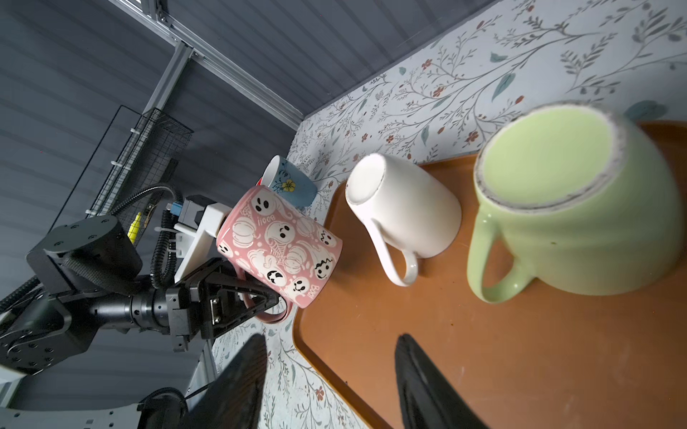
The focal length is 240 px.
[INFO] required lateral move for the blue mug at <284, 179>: Left.
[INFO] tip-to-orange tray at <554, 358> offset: Right: 14.5 centimeters, then down: 6.4 centimeters, then forward: 3.9 centimeters.
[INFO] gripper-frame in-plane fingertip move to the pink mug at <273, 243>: Left: 6.2 centimeters, then down: 4.8 centimeters.
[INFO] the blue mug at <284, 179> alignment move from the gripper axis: Left: 9.8 centimeters, then down: 7.1 centimeters.
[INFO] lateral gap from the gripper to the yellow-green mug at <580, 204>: Right: 10.2 centimeters.
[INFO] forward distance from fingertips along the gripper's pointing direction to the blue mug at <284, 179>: 38.2 centimeters.
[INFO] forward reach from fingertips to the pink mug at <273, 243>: 14.0 centimeters.
